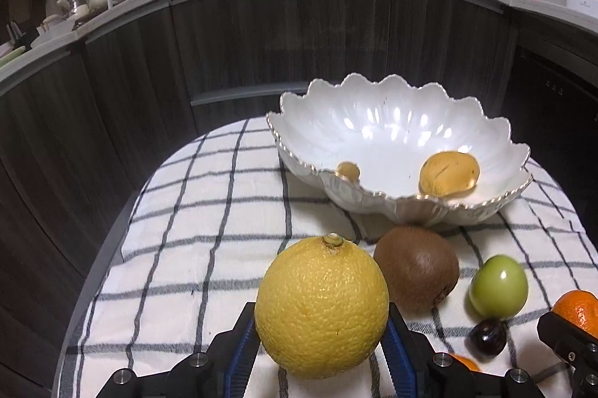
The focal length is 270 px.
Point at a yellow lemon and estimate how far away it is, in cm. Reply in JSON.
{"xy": [321, 310], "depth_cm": 8.3}
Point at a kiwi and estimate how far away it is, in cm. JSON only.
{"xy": [417, 262], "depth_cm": 16.2}
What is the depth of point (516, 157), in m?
0.230
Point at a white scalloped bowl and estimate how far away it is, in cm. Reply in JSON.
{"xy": [385, 127], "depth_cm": 35.5}
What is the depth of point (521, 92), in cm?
54.6
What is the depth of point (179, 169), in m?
0.315
